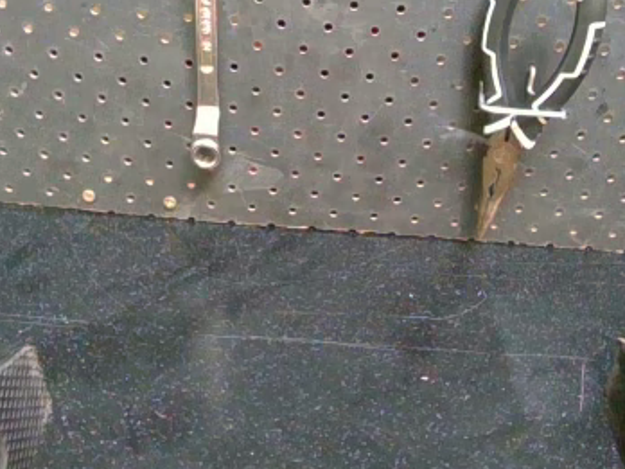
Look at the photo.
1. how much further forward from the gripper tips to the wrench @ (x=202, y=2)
239 millimeters
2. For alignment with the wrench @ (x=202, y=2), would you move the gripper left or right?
left
